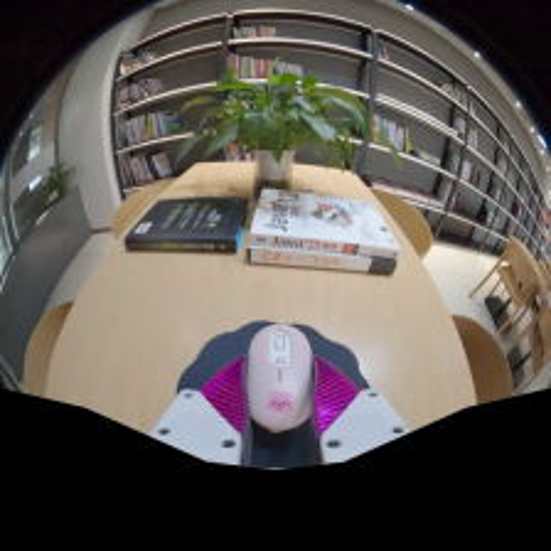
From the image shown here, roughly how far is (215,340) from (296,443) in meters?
0.158

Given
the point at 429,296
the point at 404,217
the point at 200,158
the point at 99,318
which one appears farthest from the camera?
the point at 200,158

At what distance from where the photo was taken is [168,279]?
32.7 centimetres

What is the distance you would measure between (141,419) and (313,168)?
37.14 inches

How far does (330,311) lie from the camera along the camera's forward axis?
11.82 inches

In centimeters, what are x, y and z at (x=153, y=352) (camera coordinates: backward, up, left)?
(-23.3, -10.1, 15.8)

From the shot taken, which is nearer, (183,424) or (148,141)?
(183,424)

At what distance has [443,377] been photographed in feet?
0.695

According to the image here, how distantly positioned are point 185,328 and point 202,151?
78.97 inches

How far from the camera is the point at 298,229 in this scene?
0.352m

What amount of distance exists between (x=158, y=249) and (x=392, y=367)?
447 mm

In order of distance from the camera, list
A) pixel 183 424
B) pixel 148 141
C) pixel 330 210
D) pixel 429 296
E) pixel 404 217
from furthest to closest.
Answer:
pixel 148 141 → pixel 404 217 → pixel 330 210 → pixel 429 296 → pixel 183 424

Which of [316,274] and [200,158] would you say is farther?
[200,158]

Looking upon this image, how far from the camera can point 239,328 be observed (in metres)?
0.269

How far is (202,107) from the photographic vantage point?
1.396 meters

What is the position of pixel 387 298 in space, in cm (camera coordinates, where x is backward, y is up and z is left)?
(-32.0, -4.0, -18.4)

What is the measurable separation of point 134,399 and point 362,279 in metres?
0.391

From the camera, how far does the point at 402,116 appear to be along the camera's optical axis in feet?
4.247

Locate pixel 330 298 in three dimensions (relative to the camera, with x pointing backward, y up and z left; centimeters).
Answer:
(-31.7, -3.6, -8.3)

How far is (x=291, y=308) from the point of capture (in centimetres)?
30.0

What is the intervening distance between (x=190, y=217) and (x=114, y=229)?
1.015 feet

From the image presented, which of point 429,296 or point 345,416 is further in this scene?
point 429,296

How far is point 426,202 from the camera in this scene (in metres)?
1.628
